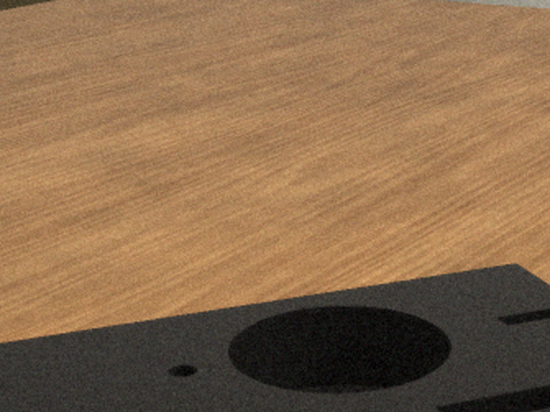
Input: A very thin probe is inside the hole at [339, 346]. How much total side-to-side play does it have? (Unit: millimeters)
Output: 53
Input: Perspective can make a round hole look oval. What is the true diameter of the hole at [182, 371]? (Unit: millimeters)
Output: 7
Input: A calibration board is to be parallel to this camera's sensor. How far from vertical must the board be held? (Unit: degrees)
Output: 17
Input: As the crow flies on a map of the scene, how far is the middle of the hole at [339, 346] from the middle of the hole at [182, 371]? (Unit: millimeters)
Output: 38
